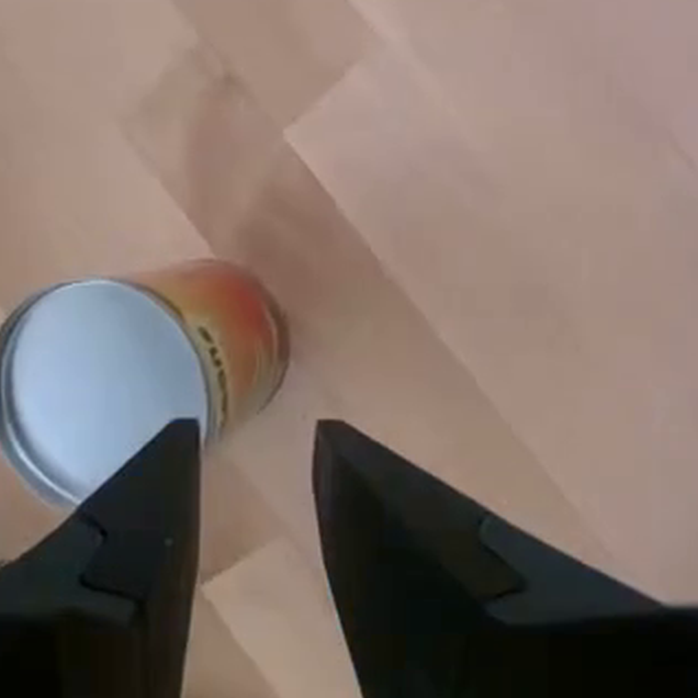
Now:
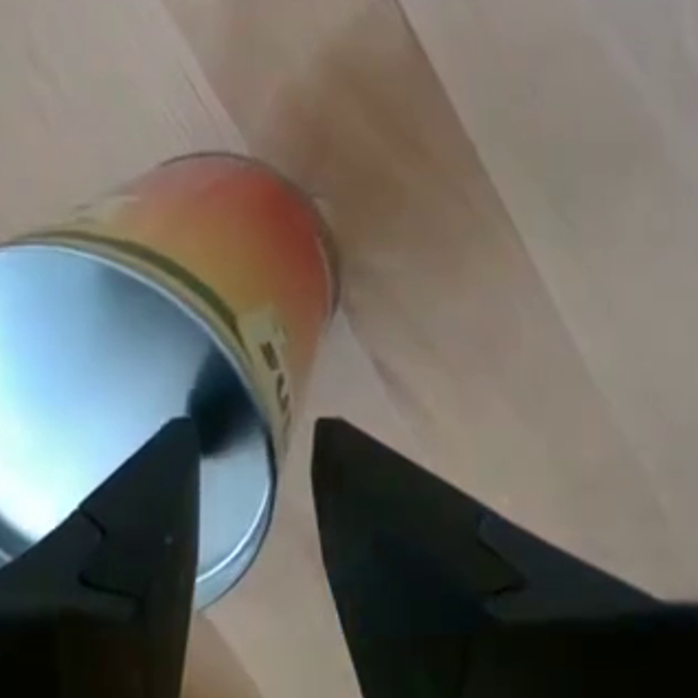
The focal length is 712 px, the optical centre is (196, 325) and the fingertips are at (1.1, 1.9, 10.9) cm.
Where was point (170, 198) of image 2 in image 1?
[167, 274]
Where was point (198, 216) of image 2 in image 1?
[186, 283]
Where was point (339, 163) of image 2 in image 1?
[277, 261]
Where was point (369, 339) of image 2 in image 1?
[323, 383]
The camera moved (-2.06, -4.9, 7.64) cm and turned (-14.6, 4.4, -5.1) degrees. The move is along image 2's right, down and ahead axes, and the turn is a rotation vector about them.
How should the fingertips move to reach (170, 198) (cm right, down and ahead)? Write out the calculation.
In image 1: (167, 274)
Lens distortion: small
With the camera's turn undone = (167, 274) rotated by (14.6, -4.4, 5.1) degrees = (122, 78)
Disparity in y = 78 − 198 = -120 px
Pixels from centre = 78 − 325 = -247 px
Depth = (focal length × move down − pixels from centre × move ahead) / disparity = (712 × (-4.9) − (-247) × 7.64) / (-120) = (-3488.8 − (-1887.08)) / (-120) = -1601.72 / (-120) = 13.3 cm
Right of the camera = (x − centre x) × depth / focal length = (170 − 196) × 13.3 / 712 = -0.5 cm
Down from the camera = (y − centre y) × depth / focal length = (198 − 325) × 13.3 / 712 = -2.4 cm
Offset = (right, down, depth) − fingertips = (-0.5, -2.4, 13.3) − (1.1, 1.9, 10.9) = (-1.6, -4.3, 2.4) cm
Between the fingers? no
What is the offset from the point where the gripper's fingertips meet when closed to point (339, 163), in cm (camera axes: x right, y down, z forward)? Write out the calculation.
In image 1: (277, 261)
Lens distortion: small
With the camera's turn undone = (277, 261) rotated by (14.6, -4.4, 5.1) degrees = (239, 76)
Disparity in x = 239 − 339 = -100 px
Pixels from centre = 239 − 196 = 43 px
Depth = (focal length × move right − pixels from centre × move ahead) / disparity = (712 × (-2.06) − 43 × 7.64) / (-100) = (-1466.72 − 328.52) / (-100) = -1795.24 / (-100) = 18.0 cm
Right of the camera = (x − centre x) × depth / focal length = (339 − 196) × 18.0 / 712 = 3.6 cm
Down from the camera = (y − centre y) × depth / focal length = (163 − 325) × 18.0 / 712 = -4.1 cm
Offset = (right, down, depth) − fingertips = (3.6, -4.1, 18.0) − (1.1, 1.9, 10.9) = (2.5, -6.0, 7.1) cm
Between the fingers? no
